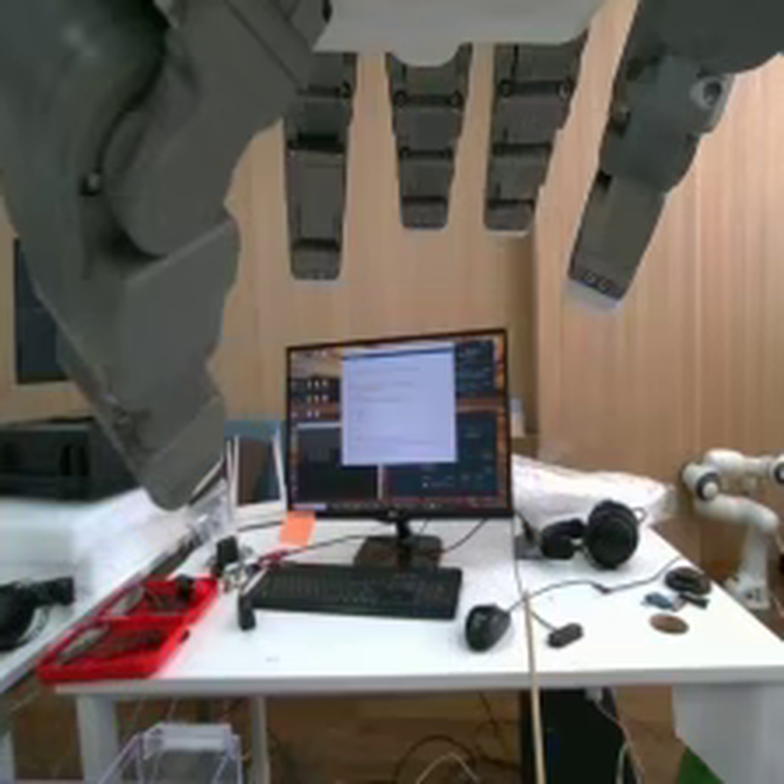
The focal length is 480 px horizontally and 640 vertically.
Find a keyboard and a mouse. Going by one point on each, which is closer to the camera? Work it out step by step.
Keyboard: at (379, 593), depth ≈ 95.9 cm
Mouse: at (484, 624), depth ≈ 79.4 cm
Comparison: 79.4 < 95.9
Answer: mouse
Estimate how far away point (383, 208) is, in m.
2.768
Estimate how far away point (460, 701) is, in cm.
190.3
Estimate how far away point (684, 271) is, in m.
2.543
